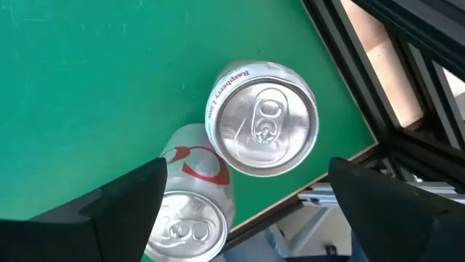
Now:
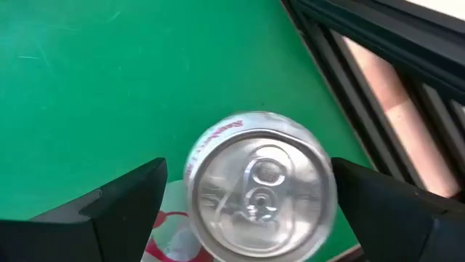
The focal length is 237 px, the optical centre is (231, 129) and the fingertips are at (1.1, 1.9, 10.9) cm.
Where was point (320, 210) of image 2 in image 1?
[307, 132]
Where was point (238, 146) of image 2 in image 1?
[247, 90]
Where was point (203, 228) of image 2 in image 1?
[225, 151]
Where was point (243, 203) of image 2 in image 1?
[252, 131]
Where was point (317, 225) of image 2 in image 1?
[305, 142]
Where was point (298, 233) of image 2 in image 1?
[292, 148]
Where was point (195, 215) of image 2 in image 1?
[219, 142]
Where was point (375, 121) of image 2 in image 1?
[357, 62]
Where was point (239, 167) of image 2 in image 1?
[249, 105]
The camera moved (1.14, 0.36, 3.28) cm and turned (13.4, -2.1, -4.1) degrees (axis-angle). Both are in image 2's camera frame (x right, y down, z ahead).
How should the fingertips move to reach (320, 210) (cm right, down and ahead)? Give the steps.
In image 1: (307, 132)
Lens distortion: small, but there's too little parallax to triangulate reliably
Estimated depth: about 9.8 cm
Right of the camera = (x - centre x) * depth / focal length = (320 - 231) * 9.8 / 237 = 3.7 cm
Down from the camera = (y - centre y) * depth / focal length = (210 - 129) * 9.8 / 237 = 3.3 cm
Offset = (right, down, depth) - fingertips = (3.7, 3.3, 9.8) - (1.1, 1.9, 10.9) = (2.6, 1.4, -1.1) cm
Would closing now pinch that exact spot? maybe
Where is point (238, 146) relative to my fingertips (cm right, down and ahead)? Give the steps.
In image 1: (247, 90)
Lens distortion: small
Without the rotation = (247, 90) rotated by (-13.4, 2.1, 4.1) degrees = (256, 147)
Parallax in x = 256 - 238 = 18 px
Pixels from centre = 256 - 231 = 25 px
Depth = (focal length * move right - pixels from centre * move ahead) / parallax = (237 * 1.14 - 25 * 3.28) / 18 = (270.18 - 82) / 18 = 188.18 / 18 = 10.5 cm
Right of the camera = (x - centre x) * depth / focal length = (238 - 231) * 10.5 / 237 = 0.3 cm
Down from the camera = (y - centre y) * depth / focal length = (146 - 129) * 10.5 / 237 = 0.8 cm
Offset = (right, down, depth) - fingertips = (0.3, 0.8, 10.5) - (1.1, 1.9, 10.9) = (-0.8, -1.1, -0.4) cm
Would closing now pinch that exact spot? maybe
